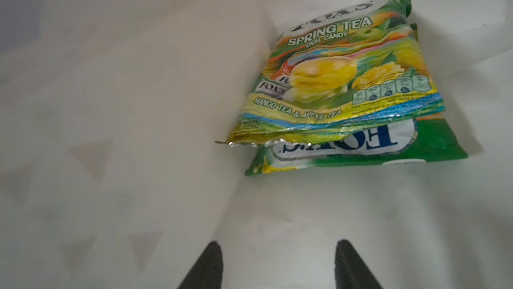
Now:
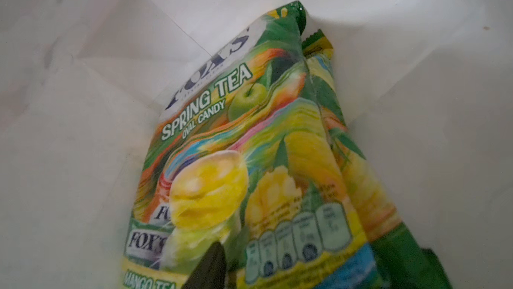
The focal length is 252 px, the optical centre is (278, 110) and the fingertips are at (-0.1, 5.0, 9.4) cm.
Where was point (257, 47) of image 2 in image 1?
[380, 10]
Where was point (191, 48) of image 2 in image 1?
[322, 1]
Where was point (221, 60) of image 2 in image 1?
[346, 12]
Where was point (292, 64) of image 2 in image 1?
[404, 23]
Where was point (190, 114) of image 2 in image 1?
[316, 35]
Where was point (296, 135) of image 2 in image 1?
[404, 50]
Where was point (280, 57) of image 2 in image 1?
[397, 17]
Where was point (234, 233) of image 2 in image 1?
[340, 93]
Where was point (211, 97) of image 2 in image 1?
[337, 28]
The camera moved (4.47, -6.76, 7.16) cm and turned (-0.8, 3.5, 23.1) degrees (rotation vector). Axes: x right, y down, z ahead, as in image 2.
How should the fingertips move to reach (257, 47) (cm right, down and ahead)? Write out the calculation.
In image 1: (380, 10)
Lens distortion: small, but non-square pixels can throw off triangulation
Depth ≈ 13.0 cm
Right of the camera ≈ -1.1 cm
Down from the camera ≈ -3.1 cm
Offset = (right, down, depth) - fingertips = (-1.1, -3.1, 13.0) - (-0.1, 5.0, 9.4) = (-1.0, -8.1, 3.6) cm
Between the fingers? no
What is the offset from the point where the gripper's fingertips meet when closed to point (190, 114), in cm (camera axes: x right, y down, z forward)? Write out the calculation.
In image 1: (316, 35)
Lens distortion: small, but non-square pixels can throw off triangulation
Depth ≈ 14.6 cm
Right of the camera = (x - centre x) · depth / focal length = (190 - 278) · 14.6 / 252 = -5.1 cm
Down from the camera = (y - centre y) · depth / focal length = (114 - 110) · 14.6 / 252 = 0.2 cm
Offset = (right, down, depth) - fingertips = (-5.1, 0.2, 14.6) - (-0.1, 5.0, 9.4) = (-5.0, -4.8, 5.2) cm
Between the fingers? no
